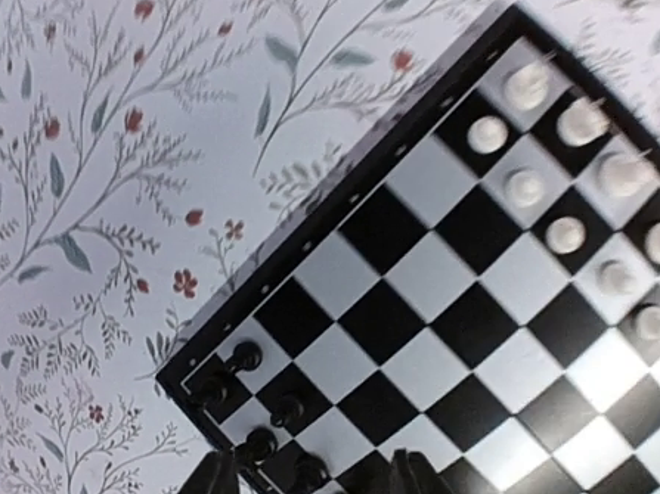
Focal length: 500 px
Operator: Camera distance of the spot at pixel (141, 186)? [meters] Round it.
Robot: 0.29 meters
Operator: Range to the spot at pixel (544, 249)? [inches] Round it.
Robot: 9 inches
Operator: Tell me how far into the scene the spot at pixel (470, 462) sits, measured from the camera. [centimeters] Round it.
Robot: 23 centimeters
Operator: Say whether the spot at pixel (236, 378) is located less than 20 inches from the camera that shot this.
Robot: Yes
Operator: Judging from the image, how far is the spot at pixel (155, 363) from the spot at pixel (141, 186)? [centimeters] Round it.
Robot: 11 centimeters
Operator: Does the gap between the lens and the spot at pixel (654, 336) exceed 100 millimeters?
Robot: Yes
